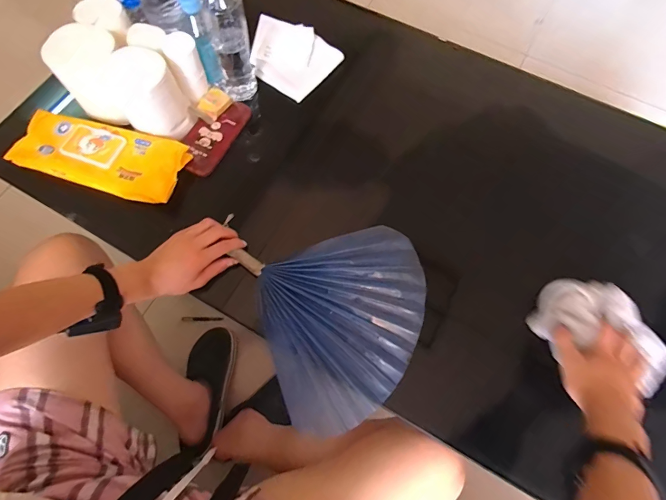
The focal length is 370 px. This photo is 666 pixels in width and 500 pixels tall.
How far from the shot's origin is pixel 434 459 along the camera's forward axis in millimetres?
526

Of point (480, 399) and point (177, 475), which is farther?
point (480, 399)

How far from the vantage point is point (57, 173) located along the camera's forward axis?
577mm

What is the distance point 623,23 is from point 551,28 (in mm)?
327

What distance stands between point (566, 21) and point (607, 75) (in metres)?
0.393

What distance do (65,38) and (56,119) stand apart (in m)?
0.134

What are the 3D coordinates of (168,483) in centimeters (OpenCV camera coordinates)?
(-21.7, 30.6, 48.8)

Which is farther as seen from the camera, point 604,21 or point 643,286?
point 604,21

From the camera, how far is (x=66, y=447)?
1.588 ft

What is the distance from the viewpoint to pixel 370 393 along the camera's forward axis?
543 mm

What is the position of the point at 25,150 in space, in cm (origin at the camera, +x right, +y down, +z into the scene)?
(-51.6, -16.6, 58.7)

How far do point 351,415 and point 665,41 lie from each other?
2.576 m

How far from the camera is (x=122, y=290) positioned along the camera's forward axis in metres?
0.483

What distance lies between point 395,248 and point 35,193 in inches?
28.86

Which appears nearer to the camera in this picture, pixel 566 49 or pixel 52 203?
pixel 52 203

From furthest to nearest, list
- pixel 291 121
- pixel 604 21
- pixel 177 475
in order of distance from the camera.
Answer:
pixel 604 21 → pixel 291 121 → pixel 177 475

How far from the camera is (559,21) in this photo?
7.278ft

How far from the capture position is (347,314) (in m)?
0.566

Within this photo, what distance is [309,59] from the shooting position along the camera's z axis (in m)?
0.710

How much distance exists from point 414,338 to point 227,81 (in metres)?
0.555

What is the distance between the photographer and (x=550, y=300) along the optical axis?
1.919 ft

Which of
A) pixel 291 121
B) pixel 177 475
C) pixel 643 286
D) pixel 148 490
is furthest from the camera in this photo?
pixel 291 121

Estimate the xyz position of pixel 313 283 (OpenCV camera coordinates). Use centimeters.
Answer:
(-3.2, 5.2, 58.2)
